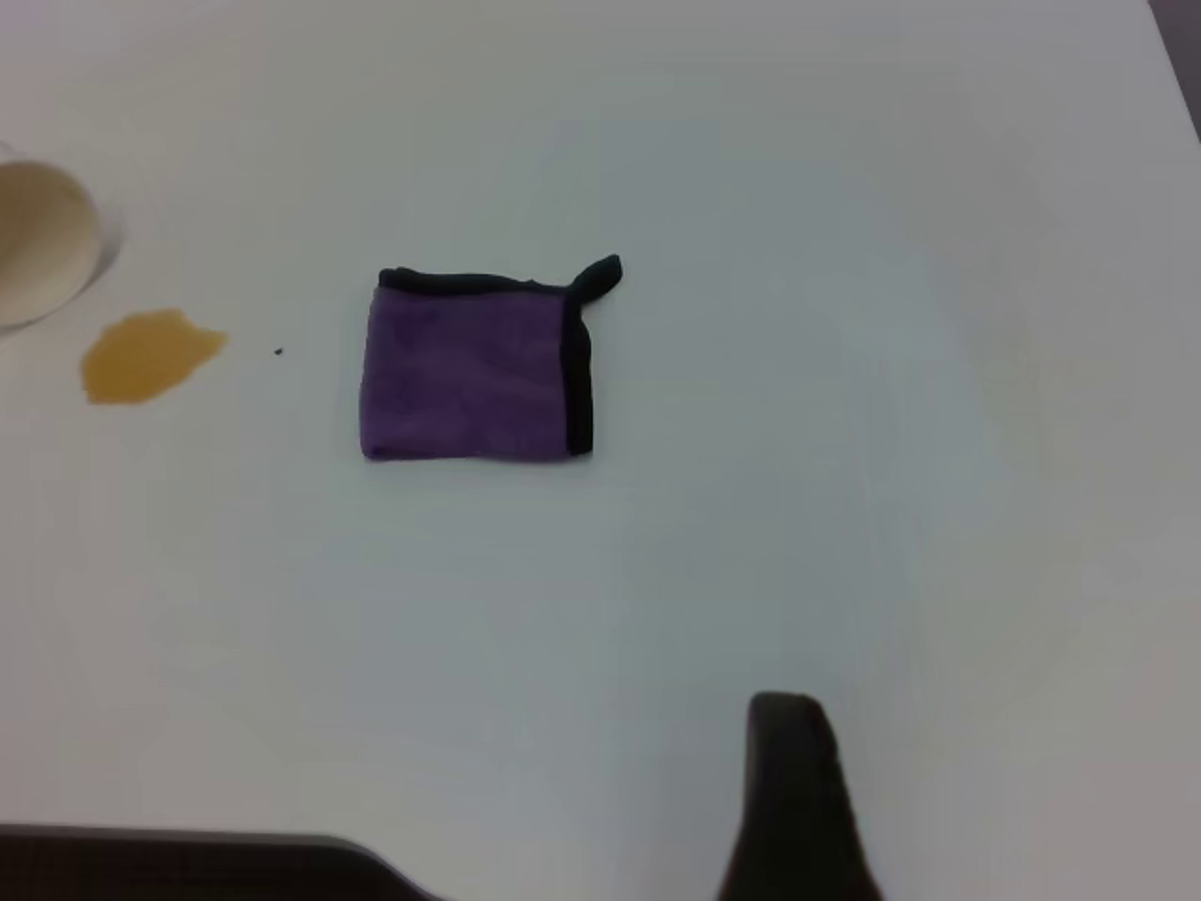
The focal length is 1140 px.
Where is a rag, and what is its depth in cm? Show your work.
Location: (477, 370)
Edge pixels: (365, 356), (590, 359)
Size in pixels = sqrt((590 - 365)**2 + (359 - 356)**2) = 225 px
Actual size ~ 11.3 cm
Distance from the camera = focal length * actual size / size in pixels = 1140 * 11.3 / 225 = 57.3 cm
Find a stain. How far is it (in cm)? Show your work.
Location: (145, 355)
Edge pixels: (83, 386), (199, 328)
Size in pixels = sqrt((199 - 83)**2 + (386 - 328)**2) = 130 px
Actual size ~ 6.3 cm
Distance from the camera = focal length * actual size / size in pixels = 1140 * 6.3 / 130 = 55.2 cm
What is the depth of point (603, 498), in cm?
54.3
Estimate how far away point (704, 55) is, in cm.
71.3
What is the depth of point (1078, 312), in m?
0.603
